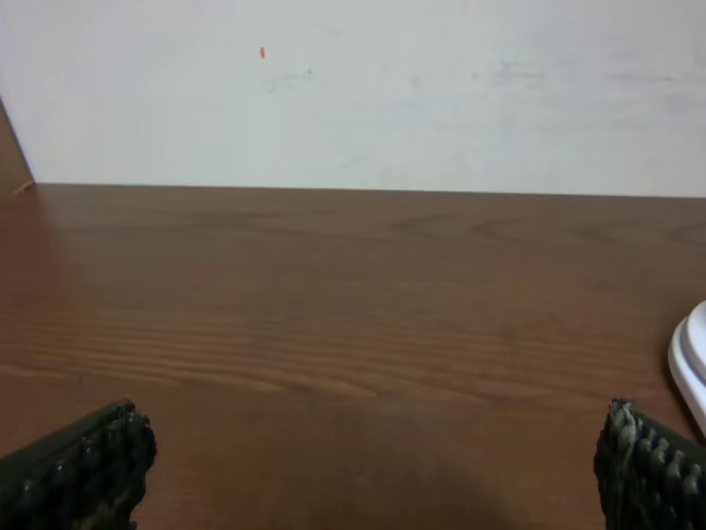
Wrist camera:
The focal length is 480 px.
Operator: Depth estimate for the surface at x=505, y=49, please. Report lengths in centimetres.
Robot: around 51.5 cm
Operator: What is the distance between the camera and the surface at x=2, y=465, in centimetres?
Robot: around 6.9 cm
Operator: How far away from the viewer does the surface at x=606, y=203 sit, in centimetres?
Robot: around 55.7 cm
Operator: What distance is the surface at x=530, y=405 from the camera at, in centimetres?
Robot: around 30.3 cm
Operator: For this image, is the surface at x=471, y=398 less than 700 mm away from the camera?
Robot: yes
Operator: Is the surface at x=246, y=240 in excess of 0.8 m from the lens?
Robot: no
